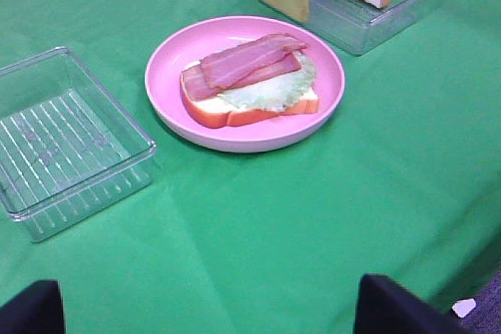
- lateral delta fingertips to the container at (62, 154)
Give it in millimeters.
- The off-center distance of the container at (62, 154) from the gripper centerline is 140 millimeters left.
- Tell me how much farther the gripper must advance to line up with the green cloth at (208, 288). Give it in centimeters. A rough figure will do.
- Measured along the approach axis, the fingertips are short of the green cloth at (208, 288) by 24 centimeters.
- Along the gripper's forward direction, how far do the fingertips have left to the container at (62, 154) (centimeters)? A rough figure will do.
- The container at (62, 154) lies ahead of the gripper tips, along the gripper axis, by 37 centimeters.
